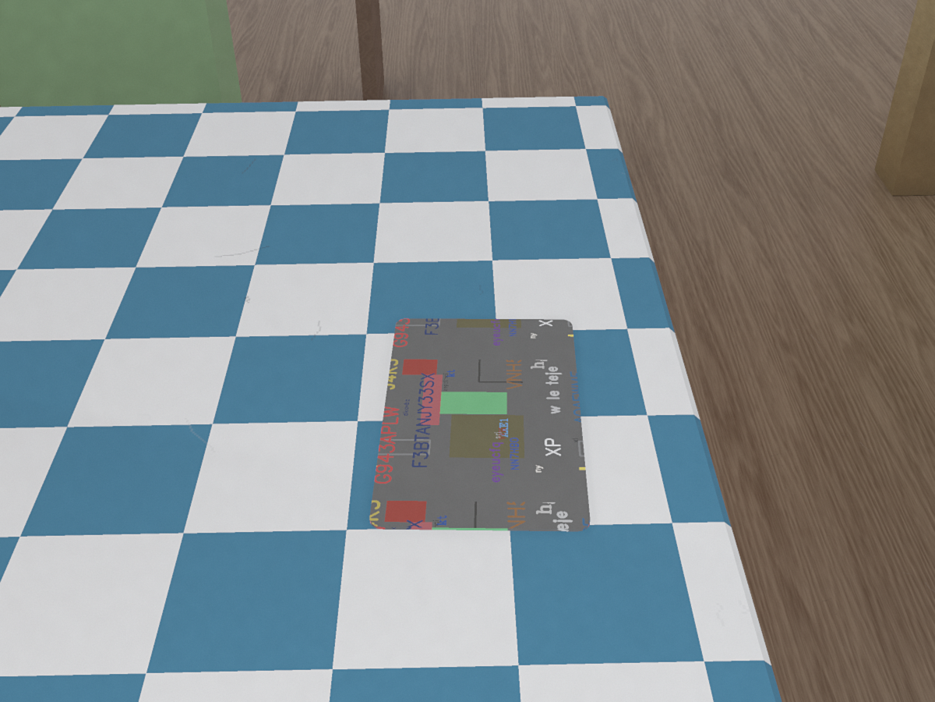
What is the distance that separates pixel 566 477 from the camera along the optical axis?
26.4cm

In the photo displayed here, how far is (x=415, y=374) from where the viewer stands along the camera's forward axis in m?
0.298

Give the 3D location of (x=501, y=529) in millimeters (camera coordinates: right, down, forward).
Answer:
(8, 43, 251)

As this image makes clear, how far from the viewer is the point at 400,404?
288mm

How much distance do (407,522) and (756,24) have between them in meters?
3.097

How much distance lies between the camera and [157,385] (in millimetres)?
297

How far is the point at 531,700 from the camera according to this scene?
21.5cm

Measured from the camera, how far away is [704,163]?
93.55 inches

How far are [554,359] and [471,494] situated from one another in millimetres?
59

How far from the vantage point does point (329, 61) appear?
113.23 inches

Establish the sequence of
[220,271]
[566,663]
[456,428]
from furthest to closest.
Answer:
[220,271] > [456,428] > [566,663]

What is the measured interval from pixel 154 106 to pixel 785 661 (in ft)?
3.739

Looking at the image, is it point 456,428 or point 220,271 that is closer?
point 456,428

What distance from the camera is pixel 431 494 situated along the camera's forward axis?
10.26 inches

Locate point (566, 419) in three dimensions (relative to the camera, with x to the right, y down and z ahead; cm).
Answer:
(2.7, 1.9, 28.2)

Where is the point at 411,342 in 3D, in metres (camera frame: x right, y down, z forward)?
(-0.017, -0.002, 0.310)

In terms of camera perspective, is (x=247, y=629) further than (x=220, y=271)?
No

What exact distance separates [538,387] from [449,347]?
0.104 feet

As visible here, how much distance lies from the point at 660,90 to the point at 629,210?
8.020 feet

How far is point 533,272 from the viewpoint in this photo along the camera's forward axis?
0.341 metres

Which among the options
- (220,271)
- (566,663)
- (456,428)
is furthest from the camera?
(220,271)

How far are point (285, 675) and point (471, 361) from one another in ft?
0.370
